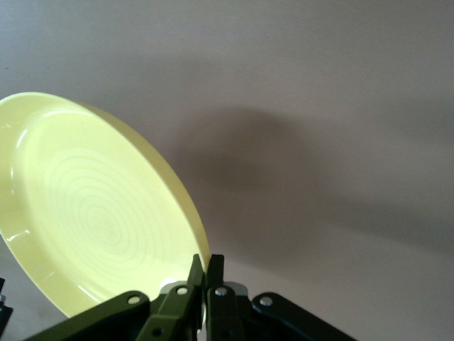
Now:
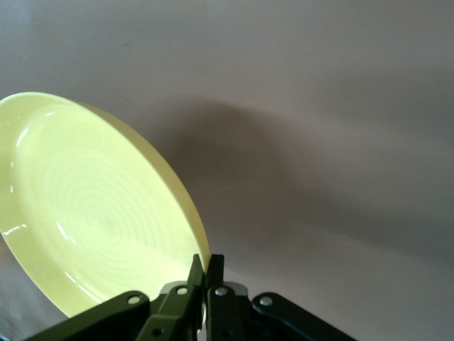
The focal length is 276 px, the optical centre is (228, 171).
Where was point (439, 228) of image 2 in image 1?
[193, 171]
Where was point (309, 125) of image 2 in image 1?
[110, 109]
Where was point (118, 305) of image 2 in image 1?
on the gripper
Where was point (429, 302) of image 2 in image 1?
[210, 230]
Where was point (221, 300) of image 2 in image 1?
on the gripper
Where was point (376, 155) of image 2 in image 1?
[147, 125]
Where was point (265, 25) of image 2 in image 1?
[72, 49]
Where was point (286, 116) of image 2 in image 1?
[98, 105]
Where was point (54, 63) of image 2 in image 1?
out of view
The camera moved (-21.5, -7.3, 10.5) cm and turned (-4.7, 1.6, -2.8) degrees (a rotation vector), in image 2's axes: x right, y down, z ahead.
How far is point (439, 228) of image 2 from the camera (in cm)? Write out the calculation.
In image 1: (193, 171)
Lens distortion: small
Without the rotation = (193, 171) rotated by (4.7, -1.6, 2.8) degrees = (186, 146)
Parallax in x = 186 - 439 = -253 px
Pixels from centre = 186 - 228 = -42 px
Depth = (focal length · move right - pixels from centre · move ahead) / parallax = (276 · (-21.5) - (-42) · 10.5) / (-253) = (-5934 - (-441)) / (-253) = -5493 / (-253) = 21.7 cm
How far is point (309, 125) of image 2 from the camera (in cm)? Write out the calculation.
In image 1: (110, 109)
Lens distortion: small
Without the rotation = (110, 109) rotated by (4.7, -1.6, 2.8) degrees = (102, 78)
Parallax in x = 102 - 309 = -207 px
Pixels from centre = 102 - 228 = -126 px
Depth = (focal length · move right - pixels from centre · move ahead) / parallax = (276 · (-21.5) - (-126) · 10.5) / (-207) = (-5934 - (-1323)) / (-207) = -4611 / (-207) = 22.3 cm
